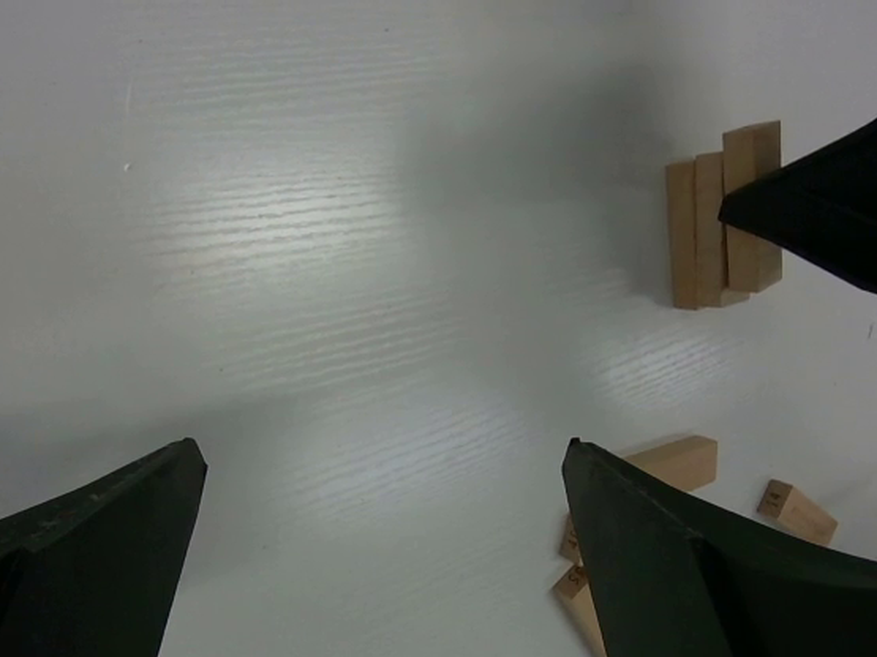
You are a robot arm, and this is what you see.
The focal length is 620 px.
How far should I advance the hand so its fingertips are level with the wooden block at 782,504, in centimeters?
11 cm
Is the wooden block at 782,504 left or right of the robot hand?
right
